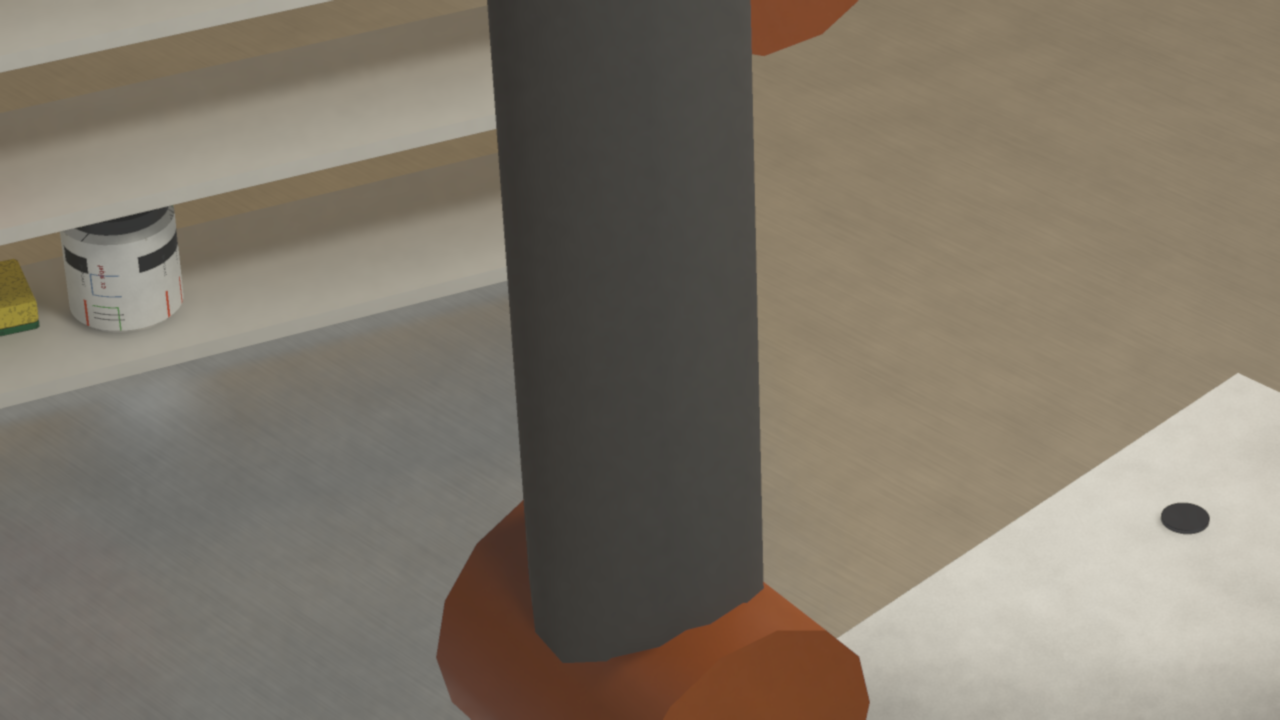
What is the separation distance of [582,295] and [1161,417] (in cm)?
173.3

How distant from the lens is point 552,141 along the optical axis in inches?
30.26

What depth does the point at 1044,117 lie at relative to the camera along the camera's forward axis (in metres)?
2.862

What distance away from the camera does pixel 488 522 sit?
2374 millimetres

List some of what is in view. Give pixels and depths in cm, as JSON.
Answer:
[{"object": "coin", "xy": [1185, 518], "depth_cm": 124.2}]

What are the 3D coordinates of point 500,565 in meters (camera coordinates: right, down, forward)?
(-0.037, 0.055, 0.885)

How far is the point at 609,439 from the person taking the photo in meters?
0.812

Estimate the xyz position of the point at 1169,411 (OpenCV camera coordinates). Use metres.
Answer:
(0.398, 0.039, 2.479)

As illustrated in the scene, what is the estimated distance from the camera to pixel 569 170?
0.770m

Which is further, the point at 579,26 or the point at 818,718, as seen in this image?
the point at 818,718

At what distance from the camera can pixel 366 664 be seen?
2239 millimetres

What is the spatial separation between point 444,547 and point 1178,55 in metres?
0.956

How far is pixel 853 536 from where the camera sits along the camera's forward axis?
2.353 metres

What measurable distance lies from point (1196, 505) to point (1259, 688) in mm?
108

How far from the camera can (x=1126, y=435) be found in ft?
8.050

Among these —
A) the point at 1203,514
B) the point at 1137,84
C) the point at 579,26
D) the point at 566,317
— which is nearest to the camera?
the point at 579,26

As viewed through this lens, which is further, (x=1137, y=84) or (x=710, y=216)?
(x=1137, y=84)

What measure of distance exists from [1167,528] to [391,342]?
1395 mm
